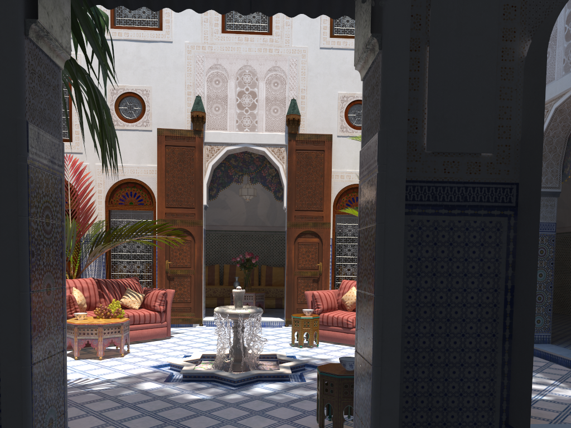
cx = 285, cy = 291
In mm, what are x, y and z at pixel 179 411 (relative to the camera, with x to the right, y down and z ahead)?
(-615, 702, 2845)

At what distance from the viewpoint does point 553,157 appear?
4.70 m

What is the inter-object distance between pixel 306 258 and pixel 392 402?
4885 mm

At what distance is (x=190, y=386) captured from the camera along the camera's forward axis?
342cm

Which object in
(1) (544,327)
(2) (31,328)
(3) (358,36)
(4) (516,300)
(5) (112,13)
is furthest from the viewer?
(5) (112,13)

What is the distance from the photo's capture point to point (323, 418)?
2520 mm

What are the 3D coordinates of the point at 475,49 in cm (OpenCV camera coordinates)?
(70, -89, 180)

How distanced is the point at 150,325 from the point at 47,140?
382cm

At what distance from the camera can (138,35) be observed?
20.2ft

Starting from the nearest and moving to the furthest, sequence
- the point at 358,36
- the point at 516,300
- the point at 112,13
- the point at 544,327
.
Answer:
1. the point at 358,36
2. the point at 516,300
3. the point at 544,327
4. the point at 112,13

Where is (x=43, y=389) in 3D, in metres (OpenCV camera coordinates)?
(-0.80, 0.32, 1.60)

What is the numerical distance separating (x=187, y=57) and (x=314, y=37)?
1.65 m

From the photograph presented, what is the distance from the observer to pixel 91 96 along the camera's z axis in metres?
1.86

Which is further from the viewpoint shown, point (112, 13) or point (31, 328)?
point (112, 13)

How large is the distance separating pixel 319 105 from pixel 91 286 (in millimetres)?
3630

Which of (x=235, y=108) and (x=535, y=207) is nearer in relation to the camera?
(x=535, y=207)

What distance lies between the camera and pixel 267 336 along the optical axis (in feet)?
18.7

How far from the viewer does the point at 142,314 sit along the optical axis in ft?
17.1

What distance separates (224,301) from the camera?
8039mm

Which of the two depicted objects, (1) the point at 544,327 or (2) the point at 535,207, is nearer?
(2) the point at 535,207

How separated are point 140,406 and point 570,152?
4.42 meters

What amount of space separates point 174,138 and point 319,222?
2127 millimetres

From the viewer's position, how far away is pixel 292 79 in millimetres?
6296
